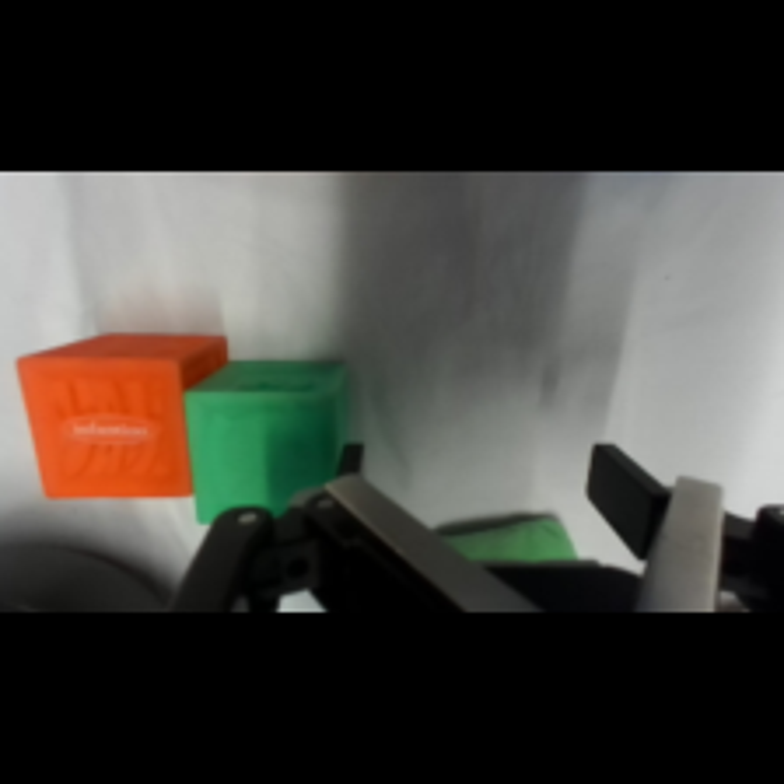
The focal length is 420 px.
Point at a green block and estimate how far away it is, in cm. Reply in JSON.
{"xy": [260, 435], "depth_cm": 14.9}
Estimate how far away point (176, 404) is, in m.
0.15
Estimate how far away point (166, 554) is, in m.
0.22
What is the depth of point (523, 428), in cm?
21.0
